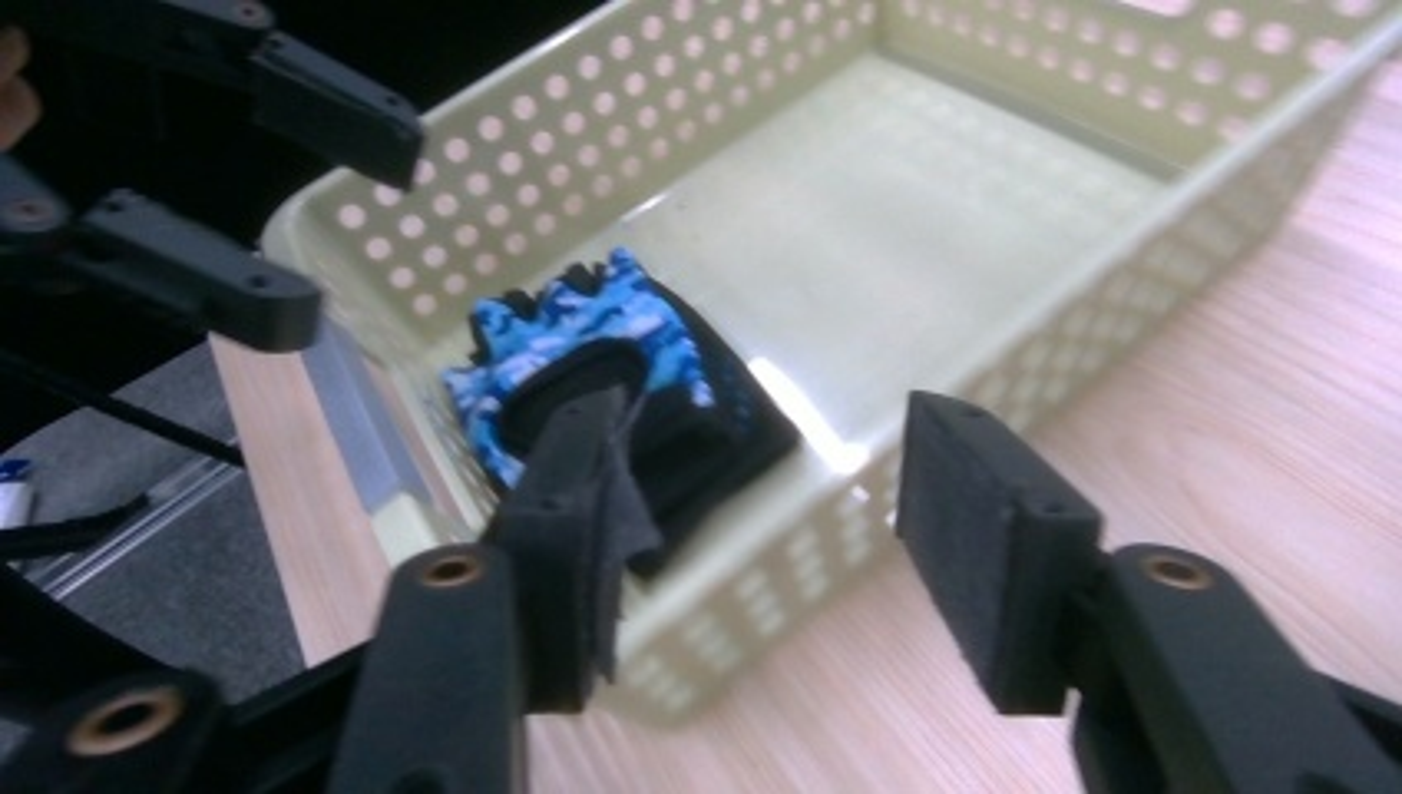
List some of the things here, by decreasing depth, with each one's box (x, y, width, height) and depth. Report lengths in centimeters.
- beige plastic basket: [265, 0, 1137, 721], 27.6 cm
- blue and black cloth: [443, 248, 354, 324], 22.3 cm

